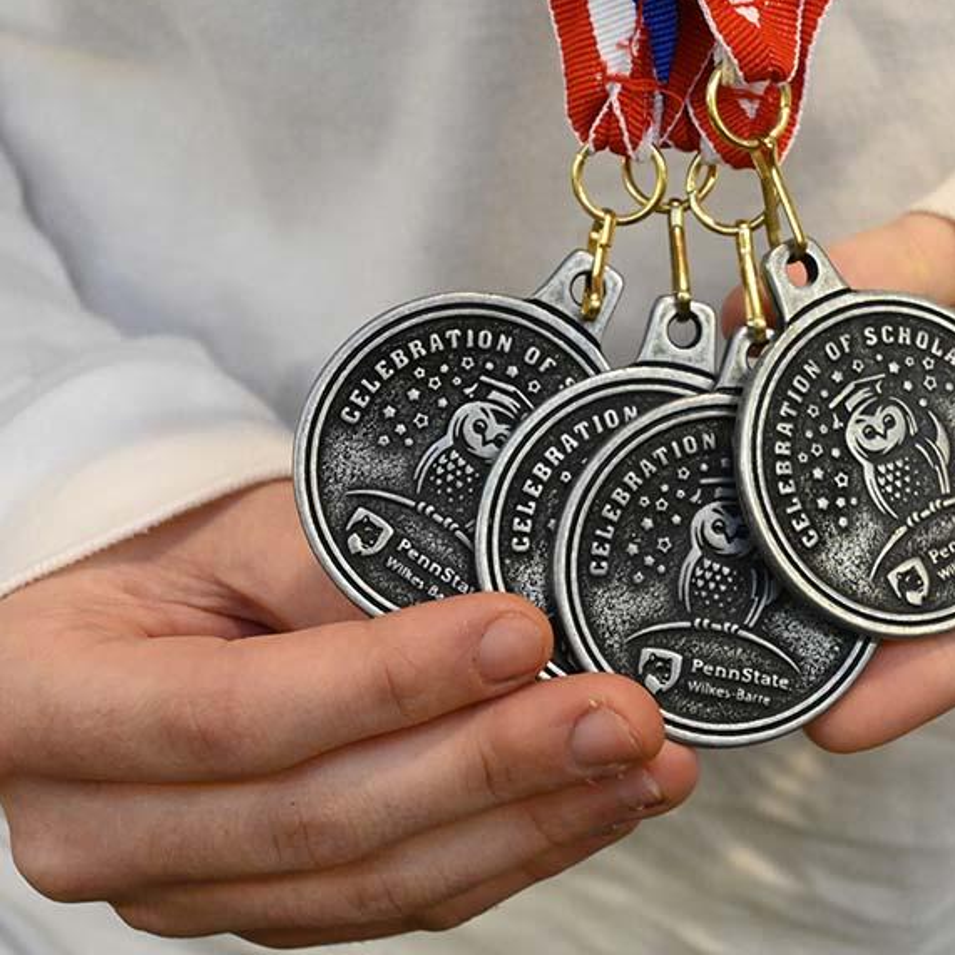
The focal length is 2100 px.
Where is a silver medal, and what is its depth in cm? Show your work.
Position in the image: (691, 582)
Edges: (621, 432), (765, 740)
Apparent size = √((765 - 621)² + (740 - 432)²) = 340 px
Physical size ≈ 5.6 cm
Distance from the camera = focal length × physical size / apparent size = 2100 × 5.6 / 340 = 34.6 cm
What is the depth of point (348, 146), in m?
0.403
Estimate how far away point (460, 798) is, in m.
0.322
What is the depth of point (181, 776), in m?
0.333
